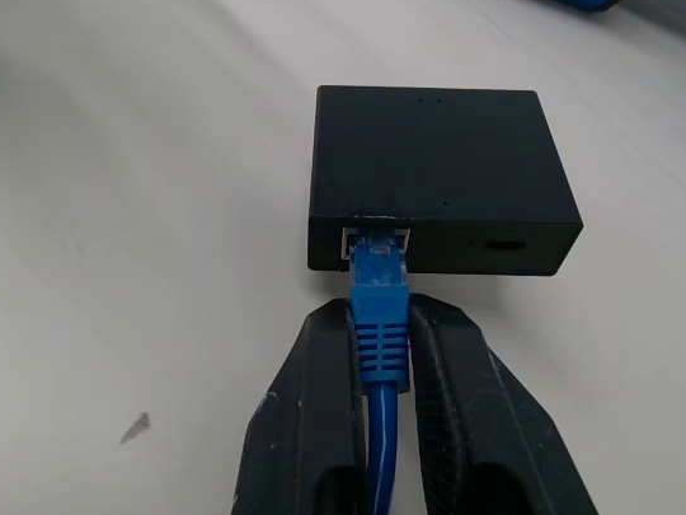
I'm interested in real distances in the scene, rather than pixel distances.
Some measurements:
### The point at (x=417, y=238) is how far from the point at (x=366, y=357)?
2.9cm

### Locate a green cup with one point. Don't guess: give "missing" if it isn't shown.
missing

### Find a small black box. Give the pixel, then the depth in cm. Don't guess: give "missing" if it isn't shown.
(x=441, y=174), 10.9cm

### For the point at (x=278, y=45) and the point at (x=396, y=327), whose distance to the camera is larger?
the point at (x=278, y=45)

